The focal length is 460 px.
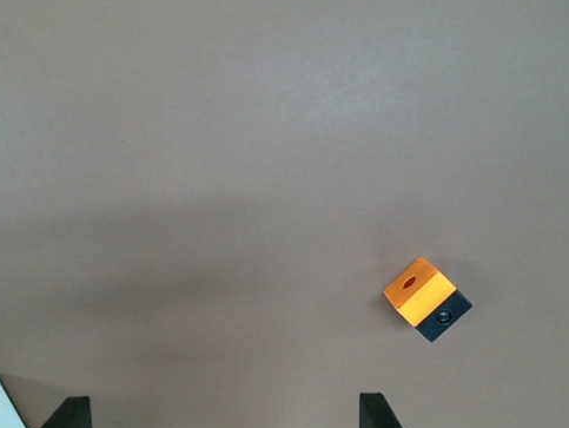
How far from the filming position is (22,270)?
62.1 centimetres

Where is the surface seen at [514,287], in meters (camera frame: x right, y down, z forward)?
(0.318, 0.102, 0.647)

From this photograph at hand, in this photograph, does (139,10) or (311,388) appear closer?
(139,10)

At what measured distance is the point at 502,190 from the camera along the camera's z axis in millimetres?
624

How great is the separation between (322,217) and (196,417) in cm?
35.7

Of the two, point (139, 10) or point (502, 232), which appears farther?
point (502, 232)

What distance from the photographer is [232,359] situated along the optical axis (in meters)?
0.653

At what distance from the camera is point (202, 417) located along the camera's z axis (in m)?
0.667

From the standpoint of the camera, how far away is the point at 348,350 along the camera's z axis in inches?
25.81

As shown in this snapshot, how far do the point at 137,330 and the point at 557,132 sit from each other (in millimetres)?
629

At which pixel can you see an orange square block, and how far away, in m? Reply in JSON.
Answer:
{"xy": [425, 298], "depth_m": 0.567}

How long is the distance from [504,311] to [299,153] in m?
0.365

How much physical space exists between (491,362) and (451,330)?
0.260 feet

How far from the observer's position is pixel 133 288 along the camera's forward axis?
0.630 metres

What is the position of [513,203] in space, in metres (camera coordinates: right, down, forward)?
(0.304, -0.014, 0.627)

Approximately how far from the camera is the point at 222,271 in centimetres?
63.0

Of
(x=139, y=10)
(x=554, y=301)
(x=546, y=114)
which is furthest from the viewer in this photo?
(x=554, y=301)

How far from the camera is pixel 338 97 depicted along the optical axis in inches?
23.52
